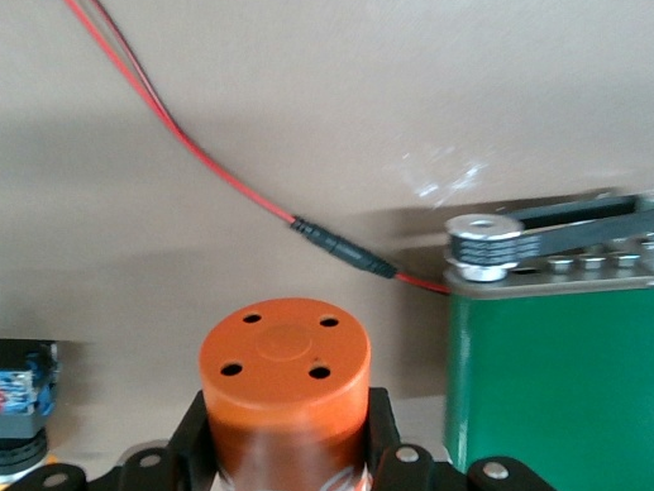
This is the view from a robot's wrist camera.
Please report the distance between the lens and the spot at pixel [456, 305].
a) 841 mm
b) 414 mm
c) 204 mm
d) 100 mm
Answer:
c)
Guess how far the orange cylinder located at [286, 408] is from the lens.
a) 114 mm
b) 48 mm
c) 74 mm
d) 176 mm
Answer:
a)
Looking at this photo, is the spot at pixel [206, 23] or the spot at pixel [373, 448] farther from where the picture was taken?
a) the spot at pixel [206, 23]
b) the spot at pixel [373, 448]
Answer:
a)
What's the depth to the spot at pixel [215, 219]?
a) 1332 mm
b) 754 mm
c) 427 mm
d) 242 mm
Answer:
d)
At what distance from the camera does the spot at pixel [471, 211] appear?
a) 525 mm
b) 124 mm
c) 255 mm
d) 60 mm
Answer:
c)
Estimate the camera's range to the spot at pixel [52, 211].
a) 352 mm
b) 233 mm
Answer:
b)
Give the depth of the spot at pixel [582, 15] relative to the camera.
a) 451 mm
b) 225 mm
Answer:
b)
